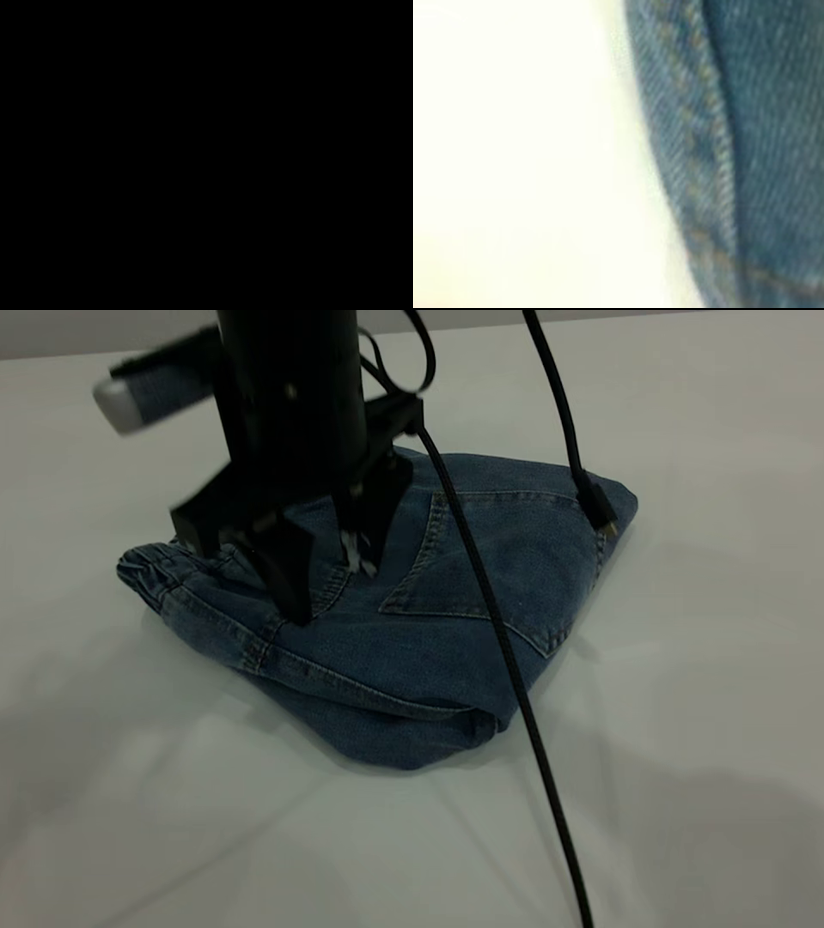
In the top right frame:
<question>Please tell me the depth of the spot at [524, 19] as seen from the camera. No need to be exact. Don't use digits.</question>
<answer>seventeen centimetres</answer>
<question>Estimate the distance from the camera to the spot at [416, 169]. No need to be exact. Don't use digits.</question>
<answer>nineteen centimetres</answer>
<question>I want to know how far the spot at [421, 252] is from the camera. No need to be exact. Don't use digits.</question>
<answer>twenty centimetres</answer>
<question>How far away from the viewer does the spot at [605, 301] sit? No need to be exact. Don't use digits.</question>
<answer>nineteen centimetres</answer>
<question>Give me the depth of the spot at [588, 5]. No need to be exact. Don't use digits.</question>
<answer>seventeen centimetres</answer>
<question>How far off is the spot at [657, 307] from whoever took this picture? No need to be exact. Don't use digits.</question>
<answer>nineteen centimetres</answer>
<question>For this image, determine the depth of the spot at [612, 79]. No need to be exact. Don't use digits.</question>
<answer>seventeen centimetres</answer>
